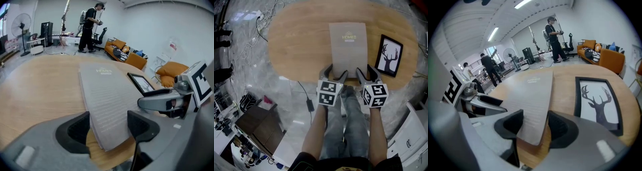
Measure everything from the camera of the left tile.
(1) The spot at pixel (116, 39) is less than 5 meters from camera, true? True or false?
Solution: true
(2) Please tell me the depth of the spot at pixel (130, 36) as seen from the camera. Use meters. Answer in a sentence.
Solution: The distance between the lens and the spot at pixel (130, 36) is 1.992 meters.
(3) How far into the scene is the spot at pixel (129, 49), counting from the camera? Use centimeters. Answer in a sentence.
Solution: From the viewpoint of this photo, the spot at pixel (129, 49) is 207.5 centimeters away.
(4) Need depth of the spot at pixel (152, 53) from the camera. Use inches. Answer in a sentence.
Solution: The spot at pixel (152, 53) lies at roughly 53.3 inches from the camera.
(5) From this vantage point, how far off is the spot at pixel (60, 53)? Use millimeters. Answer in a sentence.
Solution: The z-distance from the camera to the spot at pixel (60, 53) is 1400 millimeters.
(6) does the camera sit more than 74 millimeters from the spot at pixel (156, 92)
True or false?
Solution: true
